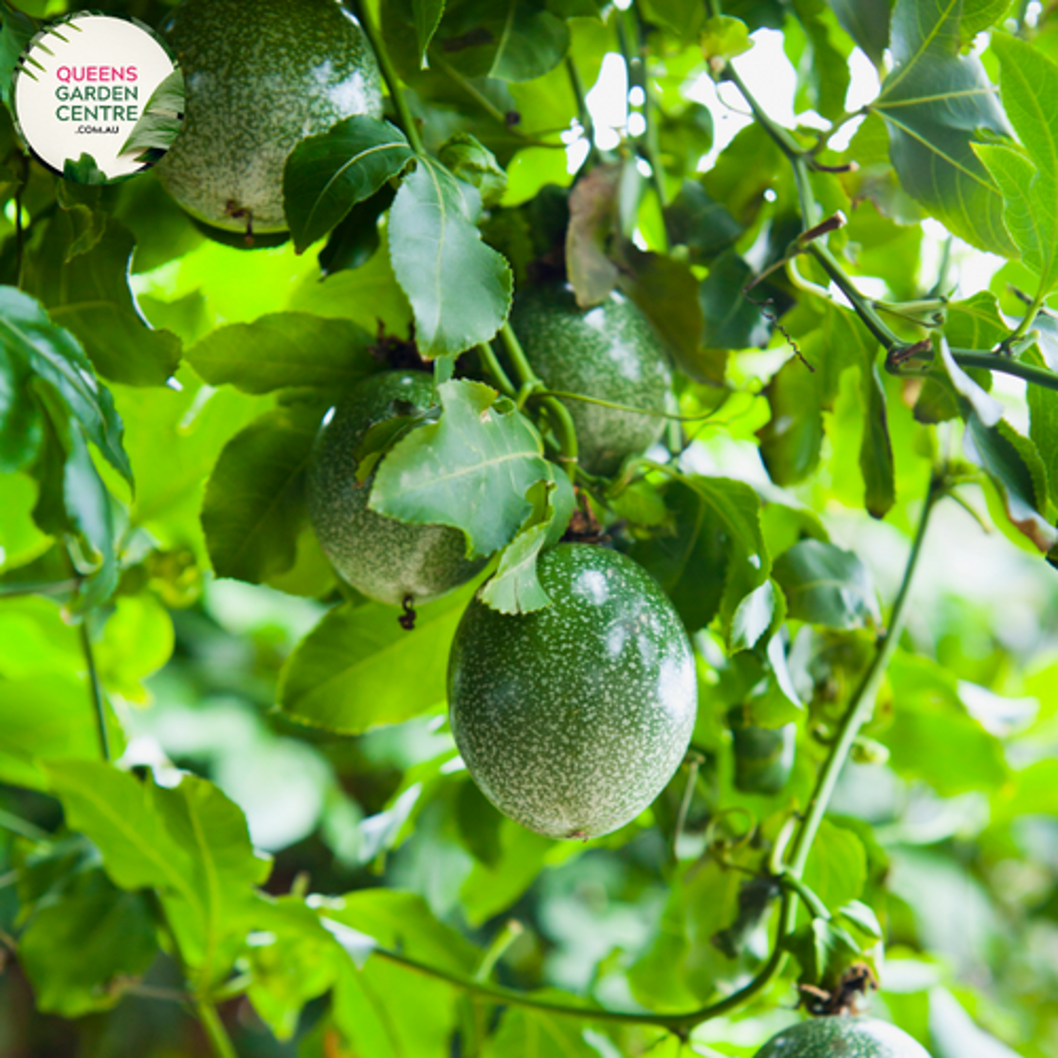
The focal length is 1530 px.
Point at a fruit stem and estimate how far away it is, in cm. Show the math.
Location: (549, 403)
Opposite edges: (502, 326), (574, 483)
Span in the image = sqrt((574 - 502)^2 + (483 - 326)^2) = 173 px
Real span: about 4.3 cm
Depth = focal length * real span / span in the image = 1530 * 4.3 / 173 = 38.0 cm
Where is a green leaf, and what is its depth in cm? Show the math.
Location: (170, 853)
Opposite edges: (79, 762), (244, 936)
Span in the image = sqrt((244 - 79)^2 + (936 - 762)^2) = 240 px
Real span: about 7.0 cm
Depth = focal length * real span / span in the image = 1530 * 7.0 / 240 = 44.6 cm
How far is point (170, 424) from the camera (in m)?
0.514
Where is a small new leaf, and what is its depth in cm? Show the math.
Location: (339, 174)
Opposite edges: (288, 221), (392, 125)
Span in the image = sqrt((392 - 288)^2 + (221 - 125)^2) = 142 px
Real span: about 3.2 cm
Depth = focal length * real span / span in the image = 1530 * 3.2 / 142 = 34.5 cm
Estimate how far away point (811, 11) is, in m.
0.440
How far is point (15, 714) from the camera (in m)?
0.517
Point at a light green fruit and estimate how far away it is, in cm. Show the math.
Location: (574, 697)
Opposite edges: (540, 832), (612, 551)
Span in the image = sqrt((612 - 540)^2 + (832 - 551)^2) = 290 px
Real span: about 6.8 cm
Depth = focal length * real span / span in the image = 1530 * 6.8 / 290 = 35.9 cm
